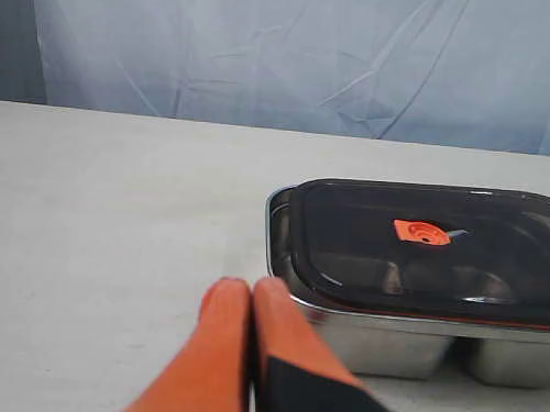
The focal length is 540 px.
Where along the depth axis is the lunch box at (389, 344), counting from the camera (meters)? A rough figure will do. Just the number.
0.35
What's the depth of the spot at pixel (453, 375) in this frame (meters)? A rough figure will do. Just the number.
0.38
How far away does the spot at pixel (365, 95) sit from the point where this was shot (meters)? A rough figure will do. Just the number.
0.73
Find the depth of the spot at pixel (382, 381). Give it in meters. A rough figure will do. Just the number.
0.37
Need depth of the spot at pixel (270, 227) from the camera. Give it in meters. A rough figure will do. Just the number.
0.38
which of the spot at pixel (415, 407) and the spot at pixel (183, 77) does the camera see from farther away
spot at pixel (183, 77)
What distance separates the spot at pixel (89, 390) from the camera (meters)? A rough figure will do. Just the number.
0.33
